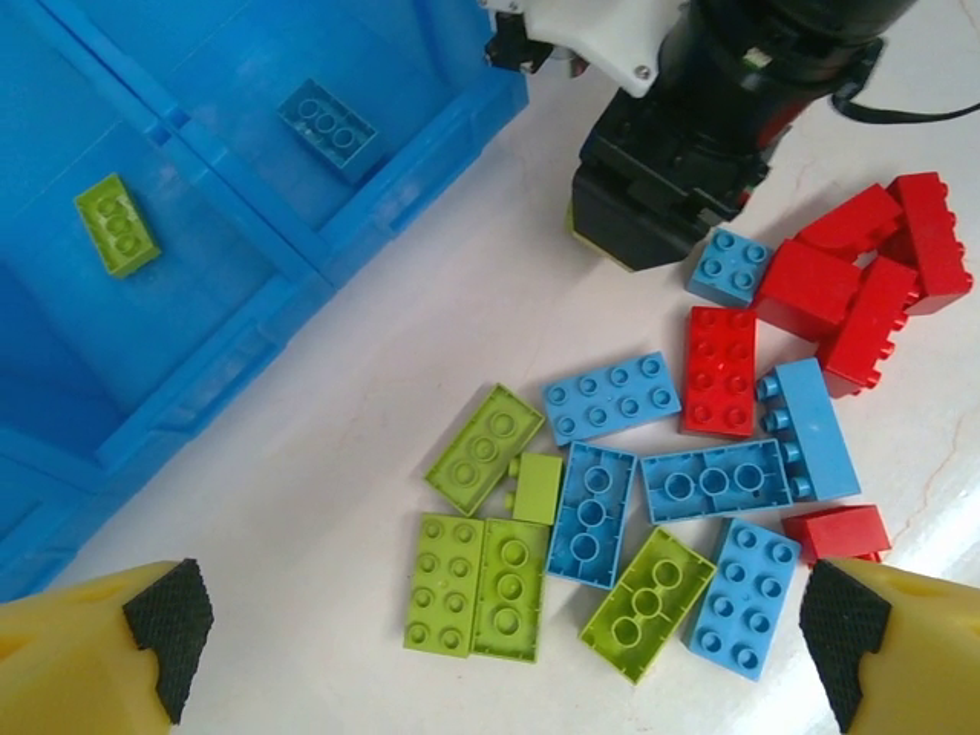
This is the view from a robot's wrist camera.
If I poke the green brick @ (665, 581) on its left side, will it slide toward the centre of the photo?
No
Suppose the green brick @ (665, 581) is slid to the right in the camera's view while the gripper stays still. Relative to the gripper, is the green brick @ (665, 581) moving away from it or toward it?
Away from it
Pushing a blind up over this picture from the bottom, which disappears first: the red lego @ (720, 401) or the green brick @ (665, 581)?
The green brick
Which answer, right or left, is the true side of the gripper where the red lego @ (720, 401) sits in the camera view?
Right
